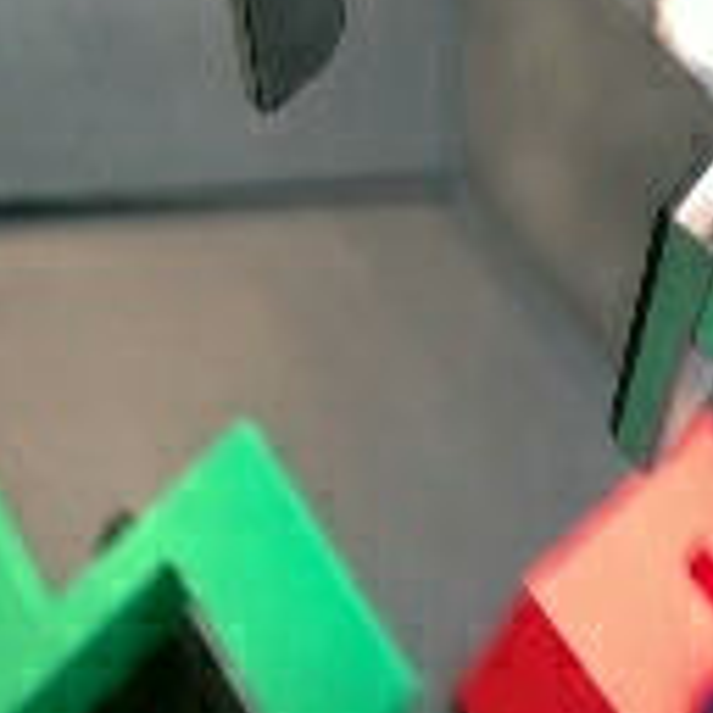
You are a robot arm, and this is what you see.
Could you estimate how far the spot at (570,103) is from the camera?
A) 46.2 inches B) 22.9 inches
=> B
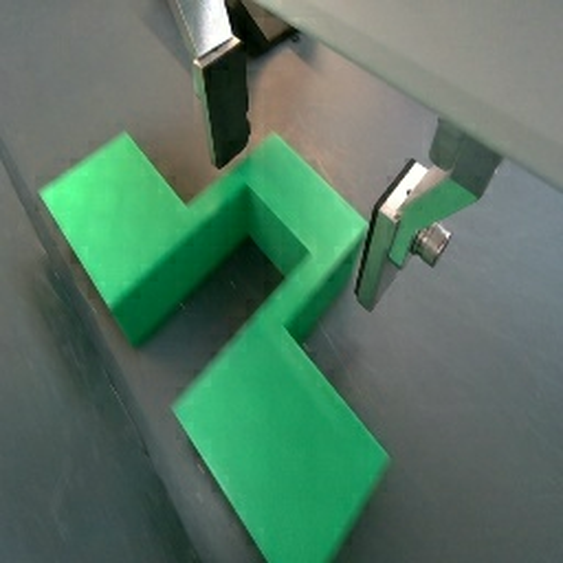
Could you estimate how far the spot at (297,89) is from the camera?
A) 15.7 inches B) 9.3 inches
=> B
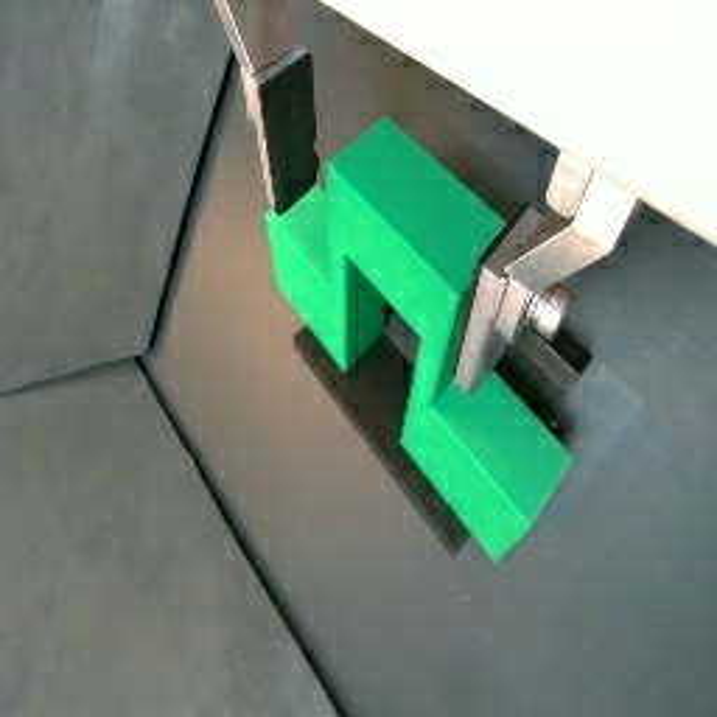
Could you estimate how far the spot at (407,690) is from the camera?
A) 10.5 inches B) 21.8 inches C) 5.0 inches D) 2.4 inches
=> A
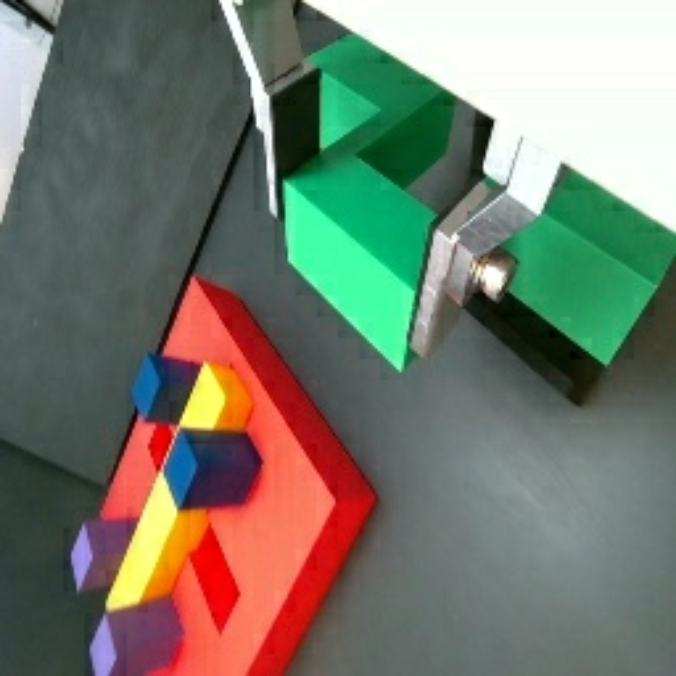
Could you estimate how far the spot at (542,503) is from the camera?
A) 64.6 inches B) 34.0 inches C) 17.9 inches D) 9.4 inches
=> D
